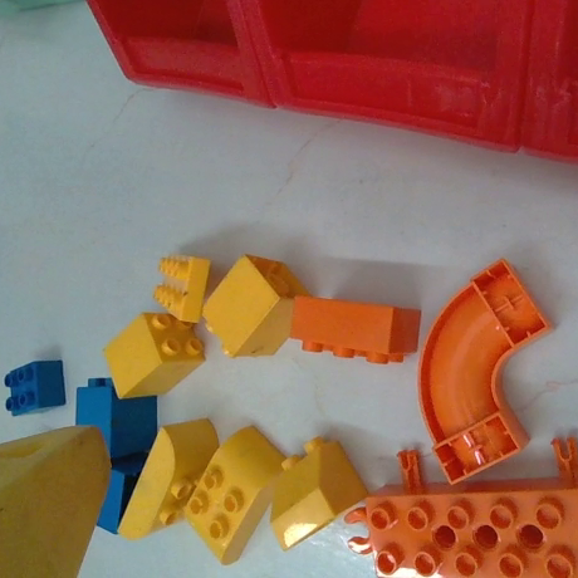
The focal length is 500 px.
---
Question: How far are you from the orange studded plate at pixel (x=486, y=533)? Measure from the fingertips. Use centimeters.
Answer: 12 cm

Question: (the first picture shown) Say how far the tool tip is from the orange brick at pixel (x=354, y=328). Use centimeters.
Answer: 11 cm

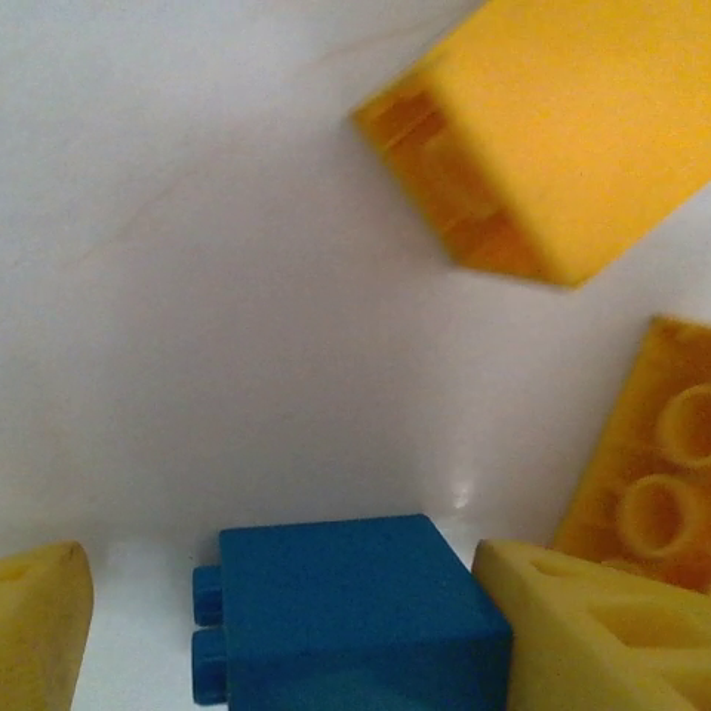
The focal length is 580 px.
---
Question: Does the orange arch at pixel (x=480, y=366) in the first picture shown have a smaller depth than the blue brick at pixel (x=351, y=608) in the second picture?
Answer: nope

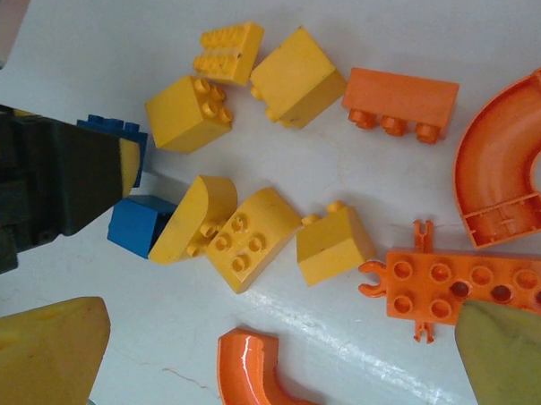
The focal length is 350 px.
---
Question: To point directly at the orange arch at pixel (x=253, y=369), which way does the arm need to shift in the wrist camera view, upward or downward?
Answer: down

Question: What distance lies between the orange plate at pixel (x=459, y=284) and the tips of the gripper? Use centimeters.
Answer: 11 cm

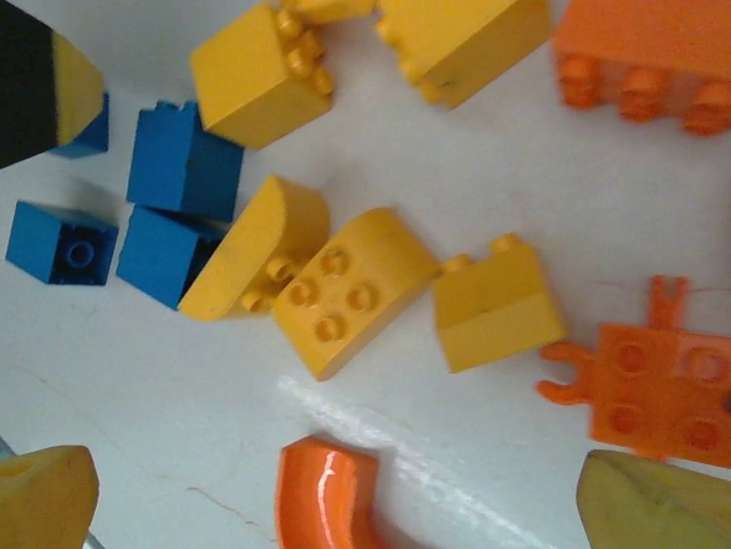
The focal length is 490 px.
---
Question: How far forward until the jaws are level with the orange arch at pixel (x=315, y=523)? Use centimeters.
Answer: 5 cm

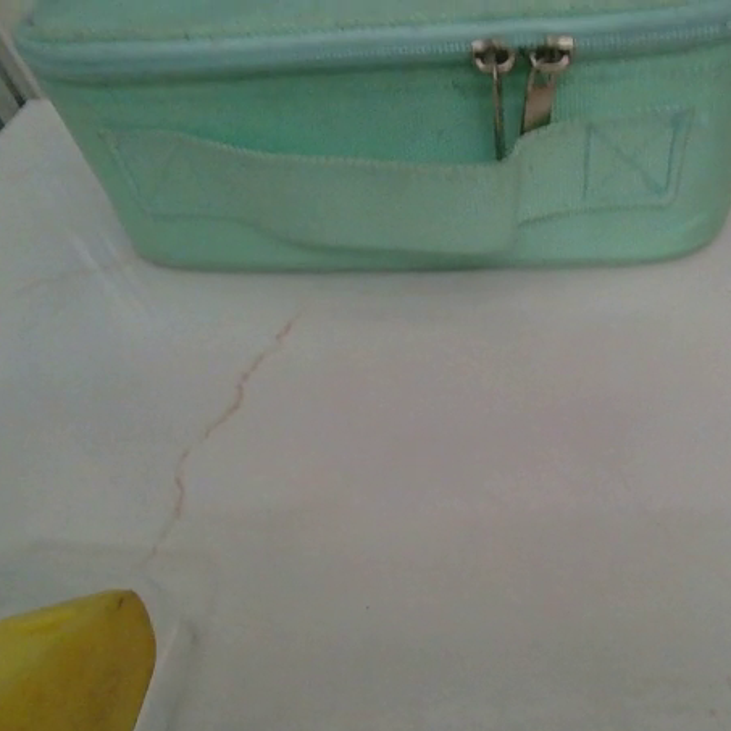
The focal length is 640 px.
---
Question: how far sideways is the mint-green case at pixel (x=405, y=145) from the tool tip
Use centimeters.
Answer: left: 2 cm

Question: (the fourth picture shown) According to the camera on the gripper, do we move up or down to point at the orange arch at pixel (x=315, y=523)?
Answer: down

